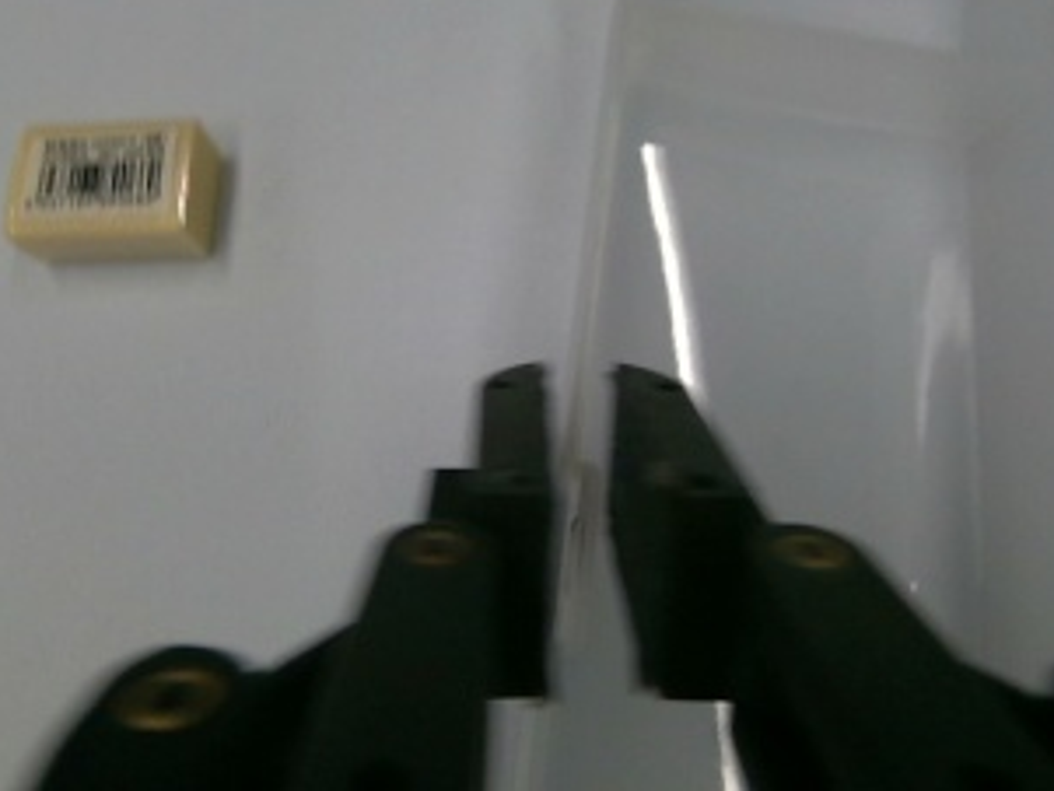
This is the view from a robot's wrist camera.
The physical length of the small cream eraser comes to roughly three centimetres.
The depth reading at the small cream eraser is thirteen centimetres.
